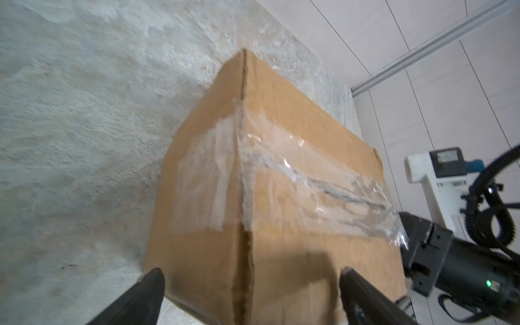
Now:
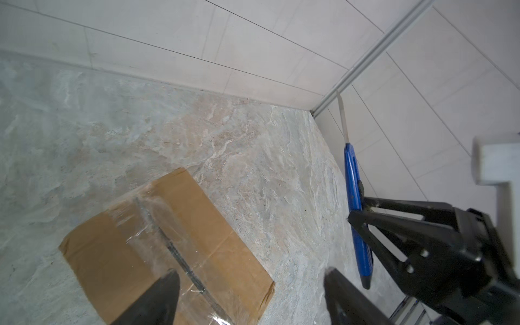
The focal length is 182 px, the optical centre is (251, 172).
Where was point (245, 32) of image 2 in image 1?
out of view
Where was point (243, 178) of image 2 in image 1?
hidden
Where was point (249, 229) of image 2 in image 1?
hidden
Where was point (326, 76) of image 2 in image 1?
[385, 49]
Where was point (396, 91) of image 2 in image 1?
[459, 86]
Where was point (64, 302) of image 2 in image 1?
[52, 132]
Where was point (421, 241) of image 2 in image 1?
moved
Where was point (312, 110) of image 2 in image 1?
[352, 88]
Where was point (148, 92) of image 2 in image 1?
out of view
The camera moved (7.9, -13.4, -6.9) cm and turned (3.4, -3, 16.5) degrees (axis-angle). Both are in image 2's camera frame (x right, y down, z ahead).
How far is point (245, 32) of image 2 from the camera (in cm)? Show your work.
Match in image 1: out of view, so can't triangulate
Estimated depth: about 46.9 cm
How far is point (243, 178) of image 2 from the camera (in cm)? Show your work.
Match in image 1: hidden, so can't triangulate
Estimated depth: about 47.0 cm
